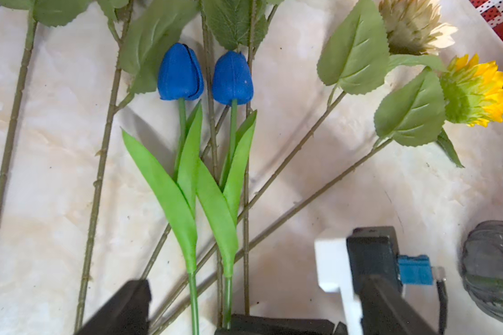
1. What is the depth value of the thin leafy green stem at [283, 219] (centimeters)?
28.0cm
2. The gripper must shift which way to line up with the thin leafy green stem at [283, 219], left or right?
right
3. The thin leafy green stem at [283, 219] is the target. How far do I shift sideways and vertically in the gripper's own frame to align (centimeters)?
right 2.8cm, down 11.3cm
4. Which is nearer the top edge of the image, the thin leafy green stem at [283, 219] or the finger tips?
the thin leafy green stem at [283, 219]
